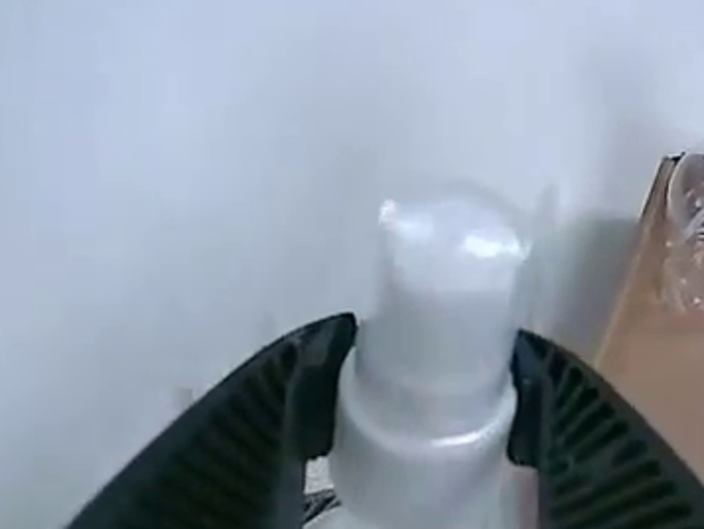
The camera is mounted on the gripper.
**Which is farther away in this picture, the spot at pixel (129,77) or the spot at pixel (101,435)? Format: JSON**
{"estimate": "spot at pixel (129,77)"}

**Is the spot at pixel (8,526) less than 20 centimetres away from where the picture was taken? Format: JSON**
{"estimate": false}

**What is the depth value of the spot at pixel (107,137)? Give it in cm. Format: JSON**
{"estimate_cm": 45.7}

**From this vantage point, how far off is the spot at pixel (184,376)? Give it in cm. Format: JSON**
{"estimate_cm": 39.8}

**For this image, determine the depth of the spot at pixel (332,68). Give it in cm. Format: JSON**
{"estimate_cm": 43.4}

**More than 62 centimetres between the camera and the spot at pixel (422,40)? Format: JSON**
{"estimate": false}

**Length of the straight line joining the spot at pixel (422,40) and the spot at pixel (184,376)? Give it in cm. Format: JSON**
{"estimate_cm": 19.0}

